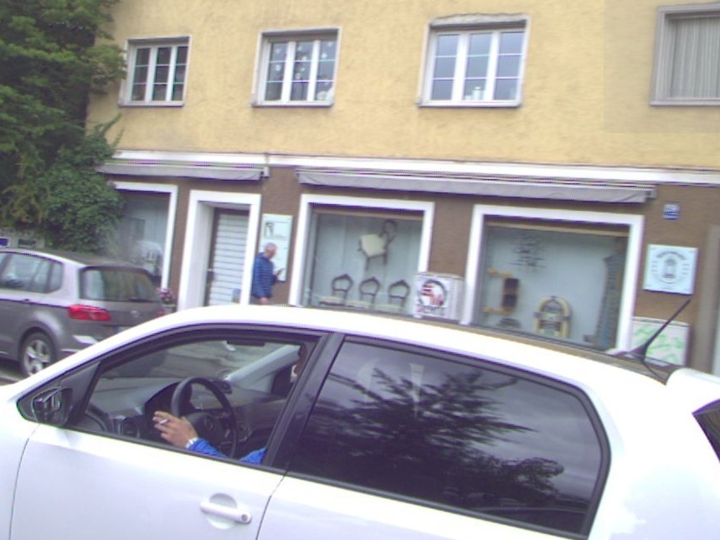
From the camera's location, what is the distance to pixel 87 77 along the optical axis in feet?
57.2

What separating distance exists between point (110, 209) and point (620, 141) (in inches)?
407

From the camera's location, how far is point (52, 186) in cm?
1720

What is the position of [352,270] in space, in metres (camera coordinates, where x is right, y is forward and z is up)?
(-0.17, 16.01, -0.02)

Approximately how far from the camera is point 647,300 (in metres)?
12.9

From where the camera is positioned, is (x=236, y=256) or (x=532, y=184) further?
(x=236, y=256)

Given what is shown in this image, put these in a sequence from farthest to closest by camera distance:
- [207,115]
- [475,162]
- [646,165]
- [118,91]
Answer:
[118,91]
[207,115]
[475,162]
[646,165]

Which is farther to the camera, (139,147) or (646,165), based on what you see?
(139,147)

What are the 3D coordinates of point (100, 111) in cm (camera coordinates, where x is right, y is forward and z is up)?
(-582, 1814, 340)

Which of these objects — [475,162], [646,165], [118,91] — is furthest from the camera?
[118,91]

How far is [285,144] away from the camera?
1591 cm

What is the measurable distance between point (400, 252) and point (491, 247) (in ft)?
5.84

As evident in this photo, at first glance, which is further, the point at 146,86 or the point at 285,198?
the point at 146,86

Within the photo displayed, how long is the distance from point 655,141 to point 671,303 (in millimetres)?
2392

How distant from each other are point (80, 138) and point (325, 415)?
51.2 ft

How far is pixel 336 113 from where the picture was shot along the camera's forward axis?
15.5 m

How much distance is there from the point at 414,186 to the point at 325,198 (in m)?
1.87

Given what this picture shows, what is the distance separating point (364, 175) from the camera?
48.8 feet

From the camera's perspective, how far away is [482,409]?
232 centimetres

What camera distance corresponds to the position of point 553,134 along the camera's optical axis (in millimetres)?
13689

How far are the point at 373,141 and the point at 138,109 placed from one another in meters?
5.75

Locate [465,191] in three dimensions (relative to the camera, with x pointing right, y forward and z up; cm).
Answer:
(174, 1405, 126)

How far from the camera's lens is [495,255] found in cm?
1457
